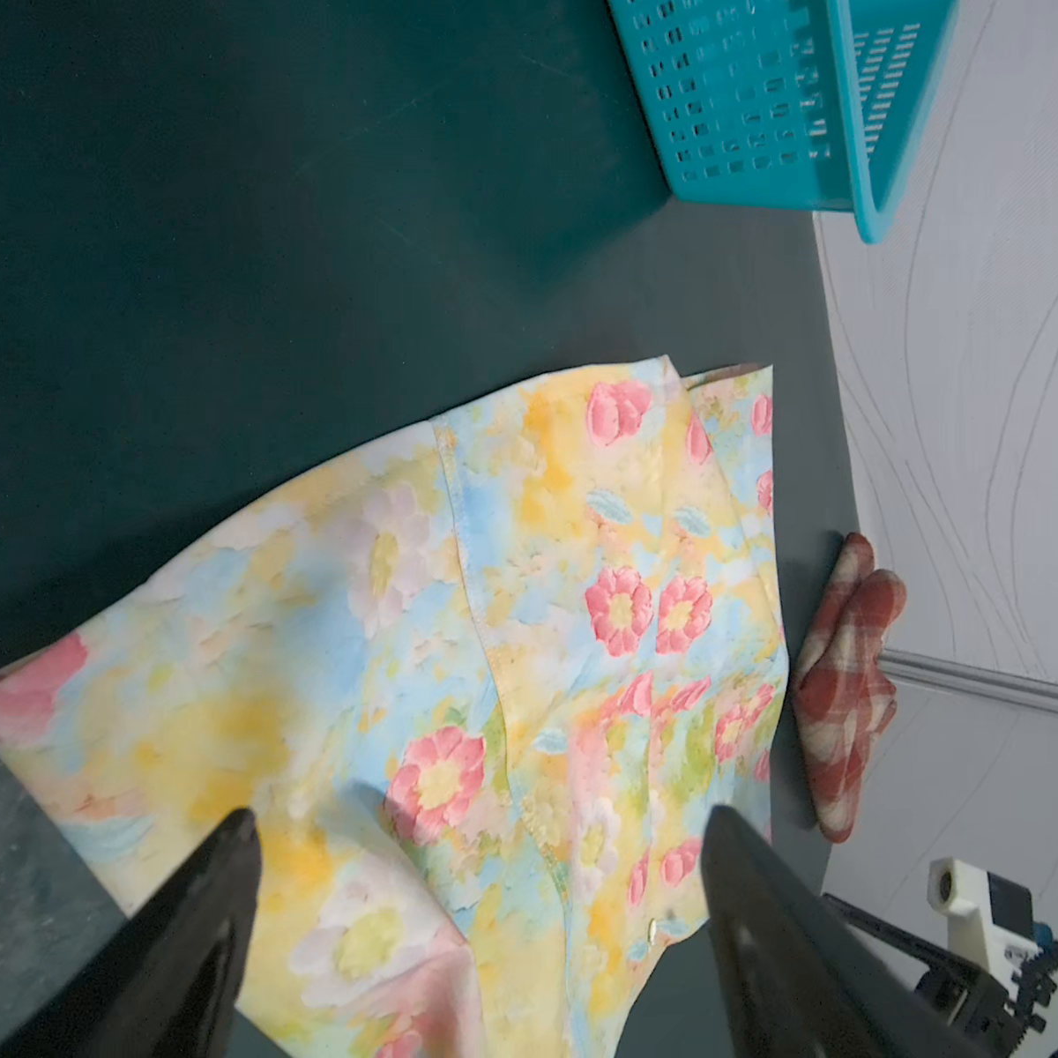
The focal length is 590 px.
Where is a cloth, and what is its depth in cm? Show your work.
Position in the image: (843, 692)
Opposite edges: (830, 840), (859, 534)
Apparent span = √((859 - 830)² + (840 - 534)²) = 307 px
Physical span ≈ 31.0 cm
Distance from the camera = focal length × physical span / apparent span = 590 × 31.0 / 307 = 59.6 cm
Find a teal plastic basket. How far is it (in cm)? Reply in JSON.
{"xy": [784, 93], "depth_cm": 26.0}
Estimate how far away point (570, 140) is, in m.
0.267
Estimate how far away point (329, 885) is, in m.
0.175
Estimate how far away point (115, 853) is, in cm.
14.5
